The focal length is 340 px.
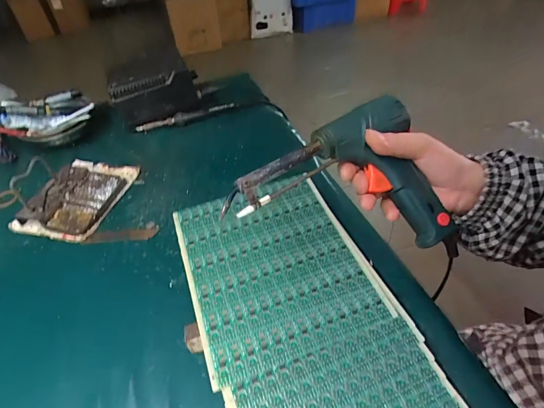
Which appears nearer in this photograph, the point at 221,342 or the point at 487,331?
the point at 221,342

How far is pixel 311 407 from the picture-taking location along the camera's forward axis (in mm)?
258

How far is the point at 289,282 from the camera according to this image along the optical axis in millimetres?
324

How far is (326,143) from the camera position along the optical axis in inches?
11.76

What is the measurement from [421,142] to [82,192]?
1.518 ft

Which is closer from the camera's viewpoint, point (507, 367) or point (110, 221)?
point (507, 367)

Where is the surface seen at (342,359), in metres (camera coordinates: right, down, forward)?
(0.058, 0.126, 0.278)

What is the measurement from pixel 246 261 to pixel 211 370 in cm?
10.5

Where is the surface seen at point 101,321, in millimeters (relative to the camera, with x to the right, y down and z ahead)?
(-185, 127, 370)

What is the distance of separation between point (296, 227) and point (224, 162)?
233 mm

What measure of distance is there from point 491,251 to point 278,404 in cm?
25.1

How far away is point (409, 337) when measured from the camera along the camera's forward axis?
28.7cm

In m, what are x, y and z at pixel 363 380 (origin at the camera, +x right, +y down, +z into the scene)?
(0.072, 0.139, 0.268)

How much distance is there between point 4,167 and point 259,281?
1.778 feet

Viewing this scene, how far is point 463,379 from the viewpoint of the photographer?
0.999ft

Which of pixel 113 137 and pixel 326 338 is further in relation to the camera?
pixel 113 137

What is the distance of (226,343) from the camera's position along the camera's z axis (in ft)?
0.95

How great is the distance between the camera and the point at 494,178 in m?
0.31

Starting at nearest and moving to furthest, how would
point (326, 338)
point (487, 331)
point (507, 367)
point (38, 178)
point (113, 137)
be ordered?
point (326, 338) < point (507, 367) < point (487, 331) < point (38, 178) < point (113, 137)

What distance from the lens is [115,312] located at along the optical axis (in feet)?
1.23

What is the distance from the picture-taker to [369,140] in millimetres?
292

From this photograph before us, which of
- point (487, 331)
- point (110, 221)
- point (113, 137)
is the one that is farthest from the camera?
point (113, 137)

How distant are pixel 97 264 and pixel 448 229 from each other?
398mm
